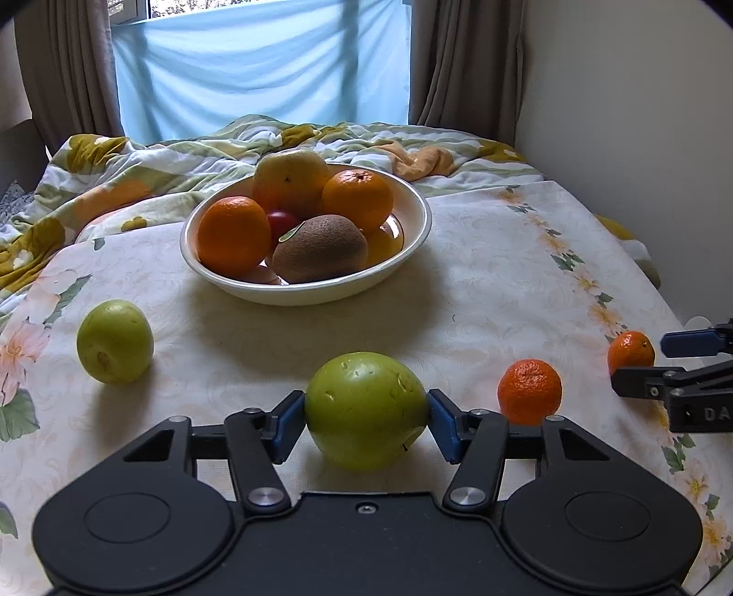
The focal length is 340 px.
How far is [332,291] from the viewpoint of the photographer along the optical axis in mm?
198

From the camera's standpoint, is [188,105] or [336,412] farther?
[188,105]

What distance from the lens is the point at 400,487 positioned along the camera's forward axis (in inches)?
5.73

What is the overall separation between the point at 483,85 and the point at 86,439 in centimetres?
151.3

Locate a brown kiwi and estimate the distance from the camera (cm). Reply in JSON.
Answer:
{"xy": [321, 247], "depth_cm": 20.5}

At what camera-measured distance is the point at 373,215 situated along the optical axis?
250mm

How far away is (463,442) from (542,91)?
4.266 feet

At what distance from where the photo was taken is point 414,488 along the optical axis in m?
0.145

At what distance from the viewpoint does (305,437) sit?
162 mm

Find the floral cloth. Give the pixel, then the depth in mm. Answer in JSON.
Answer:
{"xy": [481, 284], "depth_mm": 244}

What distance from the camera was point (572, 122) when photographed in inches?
31.36

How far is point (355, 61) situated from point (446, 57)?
1.252 ft

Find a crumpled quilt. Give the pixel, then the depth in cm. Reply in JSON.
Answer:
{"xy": [138, 165], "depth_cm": 66.1}

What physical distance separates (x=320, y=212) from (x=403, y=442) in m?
0.207

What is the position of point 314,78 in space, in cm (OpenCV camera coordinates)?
(-22.0, -99.9, 114.4)

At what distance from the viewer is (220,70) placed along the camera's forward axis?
1.040m

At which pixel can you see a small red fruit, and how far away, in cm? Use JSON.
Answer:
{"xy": [282, 222], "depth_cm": 24.5}

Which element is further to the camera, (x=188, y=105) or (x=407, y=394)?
(x=188, y=105)

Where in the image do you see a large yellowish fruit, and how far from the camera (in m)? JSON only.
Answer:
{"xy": [291, 176], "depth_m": 0.253}

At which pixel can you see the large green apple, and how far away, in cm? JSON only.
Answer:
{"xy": [365, 408], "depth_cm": 12.0}

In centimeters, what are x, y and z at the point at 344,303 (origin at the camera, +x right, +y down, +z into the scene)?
(-1.5, -1.1, 22.6)

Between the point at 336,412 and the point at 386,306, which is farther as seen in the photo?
the point at 386,306

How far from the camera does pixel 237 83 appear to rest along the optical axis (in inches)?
43.15
